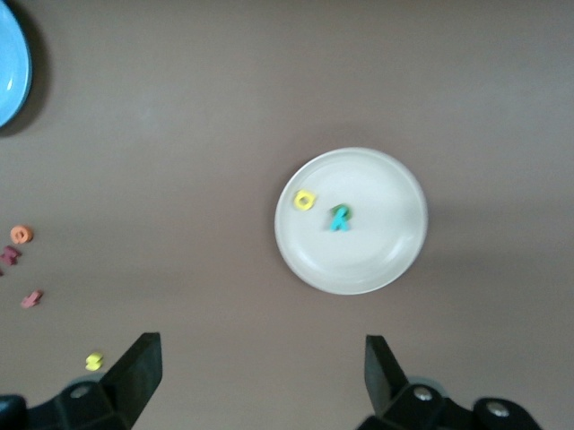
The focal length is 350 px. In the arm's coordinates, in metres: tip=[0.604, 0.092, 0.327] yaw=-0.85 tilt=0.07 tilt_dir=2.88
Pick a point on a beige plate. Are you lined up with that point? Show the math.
Beige plate: at (381, 236)
Going straight down, the gripper lands at: (292, 223)
Offset right in the image ~ 0.123 m
Offset up in the image ~ -0.020 m
Image right, in the arm's axes = (cos(yaw), sin(yaw)) = (cos(-0.85), sin(-0.85)) = (0.660, -0.751)
Image up, in the arm's axes = (-sin(yaw), cos(yaw)) = (0.751, 0.660)
Move = offset right * image right + offset up * image up = 0.123 * (0.660, -0.751) + (-0.020) * (0.751, 0.660) = (0.066, -0.106) m
New position = tip + move = (0.604, 0.092) + (0.066, -0.106) = (0.670, -0.014) m
Length of the move = sqrt(0.066**2 + (-0.106)**2) = 0.125 m
Lined up (within 0.02 m)? 0.125 >= 0.02, so no
